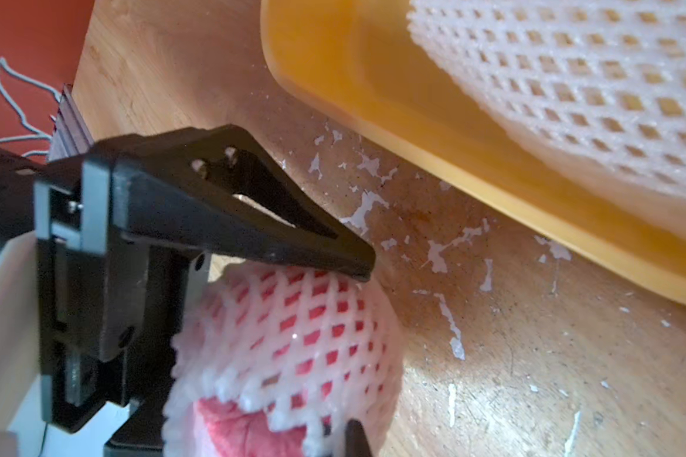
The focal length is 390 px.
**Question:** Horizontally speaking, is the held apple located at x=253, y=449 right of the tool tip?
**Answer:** no

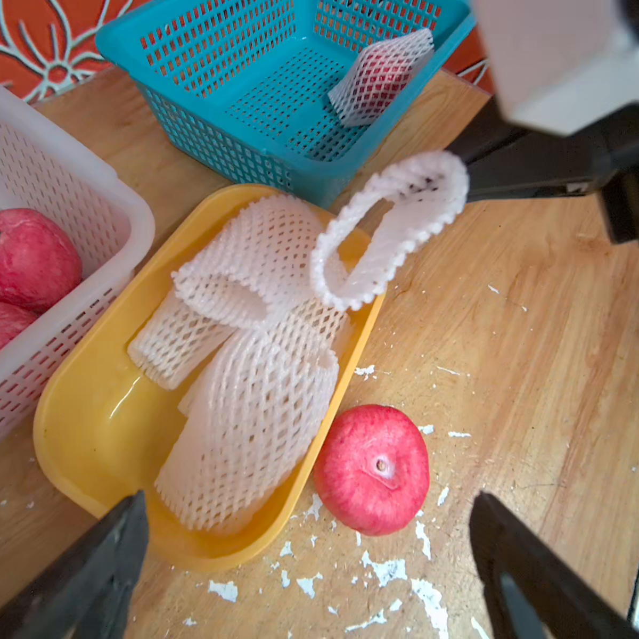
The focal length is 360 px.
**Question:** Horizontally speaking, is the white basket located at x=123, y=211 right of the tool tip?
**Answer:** no

